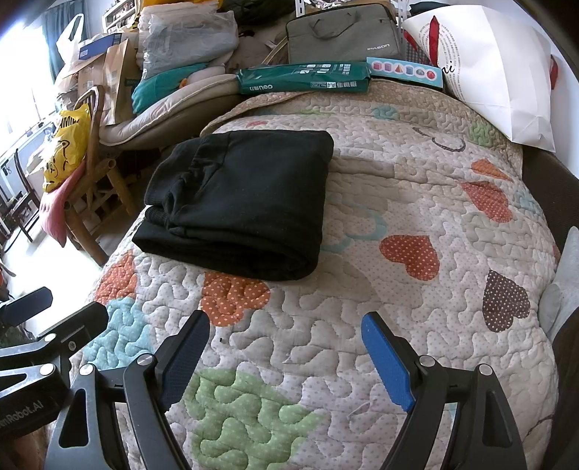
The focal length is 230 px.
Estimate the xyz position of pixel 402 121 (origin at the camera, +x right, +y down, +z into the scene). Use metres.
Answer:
(0.258, -0.264, 0.428)

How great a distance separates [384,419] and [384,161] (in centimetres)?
29.4

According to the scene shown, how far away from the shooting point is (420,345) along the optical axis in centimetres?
14.0

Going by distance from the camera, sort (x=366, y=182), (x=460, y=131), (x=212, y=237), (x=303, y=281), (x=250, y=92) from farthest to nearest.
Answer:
(x=250, y=92), (x=460, y=131), (x=366, y=182), (x=303, y=281), (x=212, y=237)

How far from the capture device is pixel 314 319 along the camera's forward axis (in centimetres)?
16.6

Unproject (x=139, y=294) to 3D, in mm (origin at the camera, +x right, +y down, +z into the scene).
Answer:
(-147, 56, 182)

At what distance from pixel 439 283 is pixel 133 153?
1.350 metres

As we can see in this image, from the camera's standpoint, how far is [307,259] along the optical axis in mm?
161

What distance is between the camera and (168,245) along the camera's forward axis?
0.196m

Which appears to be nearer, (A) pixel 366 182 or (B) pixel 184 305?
(B) pixel 184 305

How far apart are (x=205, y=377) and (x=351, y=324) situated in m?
0.117

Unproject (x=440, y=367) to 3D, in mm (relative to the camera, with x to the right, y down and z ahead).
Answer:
(58, 48, 61)

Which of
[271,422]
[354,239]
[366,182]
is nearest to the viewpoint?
[271,422]

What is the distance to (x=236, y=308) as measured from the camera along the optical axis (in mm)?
175

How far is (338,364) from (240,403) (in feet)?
0.243

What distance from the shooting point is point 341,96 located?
1.498ft

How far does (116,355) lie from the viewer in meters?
0.137

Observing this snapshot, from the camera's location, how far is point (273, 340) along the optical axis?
155 millimetres

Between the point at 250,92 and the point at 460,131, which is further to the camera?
the point at 250,92

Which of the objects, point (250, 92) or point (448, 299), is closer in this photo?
point (448, 299)

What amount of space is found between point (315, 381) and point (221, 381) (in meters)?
0.066

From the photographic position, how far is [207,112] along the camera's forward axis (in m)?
0.509

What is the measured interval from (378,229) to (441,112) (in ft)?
1.410
